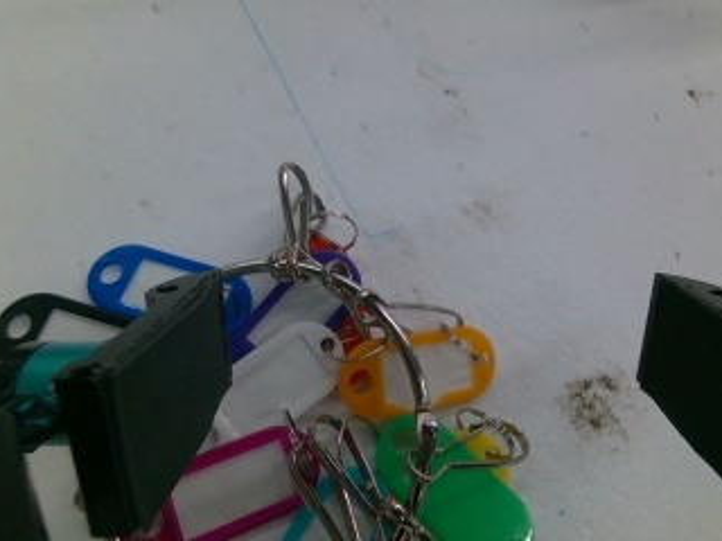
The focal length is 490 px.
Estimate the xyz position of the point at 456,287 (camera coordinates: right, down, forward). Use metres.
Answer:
(0.032, 0.005, 0.159)

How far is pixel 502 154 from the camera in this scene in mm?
185

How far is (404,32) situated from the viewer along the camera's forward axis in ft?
0.68

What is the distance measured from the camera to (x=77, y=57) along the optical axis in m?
0.18

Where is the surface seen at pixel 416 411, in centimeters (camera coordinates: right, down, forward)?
(1.4, 3.6, 12.4)

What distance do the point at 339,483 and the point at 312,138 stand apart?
116mm

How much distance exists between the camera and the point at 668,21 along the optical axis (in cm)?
23.2

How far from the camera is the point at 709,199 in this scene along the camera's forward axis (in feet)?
0.61

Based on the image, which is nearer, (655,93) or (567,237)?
(567,237)

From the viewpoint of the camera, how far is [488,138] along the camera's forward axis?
0.19 meters

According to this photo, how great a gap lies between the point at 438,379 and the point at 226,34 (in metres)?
0.16

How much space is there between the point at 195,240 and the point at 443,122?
10.2cm

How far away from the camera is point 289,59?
0.635 ft

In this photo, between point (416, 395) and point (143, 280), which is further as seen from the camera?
point (143, 280)

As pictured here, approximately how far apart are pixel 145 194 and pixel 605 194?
0.16 metres

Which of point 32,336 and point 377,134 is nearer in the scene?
point 32,336

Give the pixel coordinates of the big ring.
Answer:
(407,355)

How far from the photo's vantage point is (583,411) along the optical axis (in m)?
0.15
